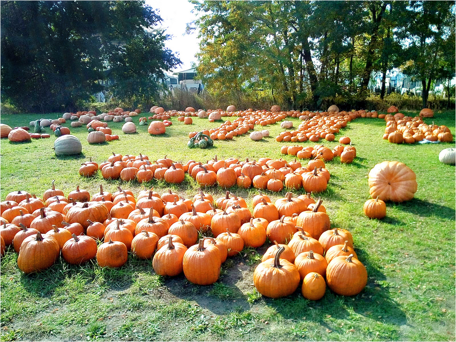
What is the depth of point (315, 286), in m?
2.967
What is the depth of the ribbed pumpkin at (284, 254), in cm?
333.8
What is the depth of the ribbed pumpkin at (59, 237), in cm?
385.4
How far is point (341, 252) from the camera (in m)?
3.301
